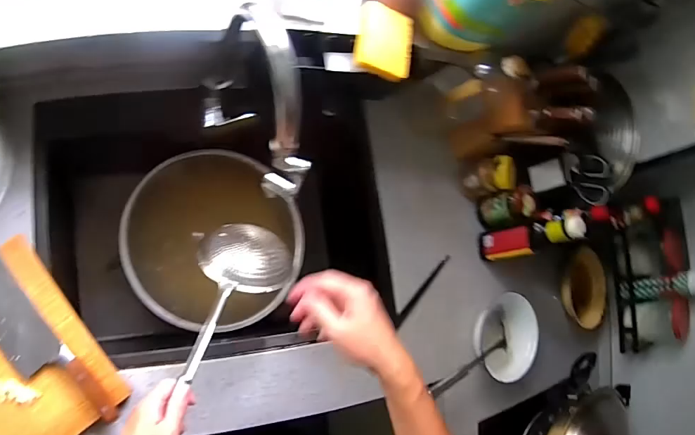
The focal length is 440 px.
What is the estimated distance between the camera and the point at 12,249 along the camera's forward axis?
1.623ft

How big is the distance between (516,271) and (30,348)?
940 millimetres

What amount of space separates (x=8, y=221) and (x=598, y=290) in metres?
1.31

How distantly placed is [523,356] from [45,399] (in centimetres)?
88.0

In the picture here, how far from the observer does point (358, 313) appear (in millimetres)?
459

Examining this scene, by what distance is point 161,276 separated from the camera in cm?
68.2

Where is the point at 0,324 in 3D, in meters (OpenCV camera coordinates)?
(-0.491, 0.149, 0.460)

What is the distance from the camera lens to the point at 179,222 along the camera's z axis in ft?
2.33

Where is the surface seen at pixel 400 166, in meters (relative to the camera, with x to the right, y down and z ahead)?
(0.103, -0.098, 0.831)

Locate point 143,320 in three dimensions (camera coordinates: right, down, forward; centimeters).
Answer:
(-37.5, 19.0, 72.4)

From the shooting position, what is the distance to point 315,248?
0.97 m

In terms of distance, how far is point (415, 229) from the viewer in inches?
32.45

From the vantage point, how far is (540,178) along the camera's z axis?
2.726ft

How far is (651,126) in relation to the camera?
0.71 metres

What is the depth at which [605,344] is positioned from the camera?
40.89 inches
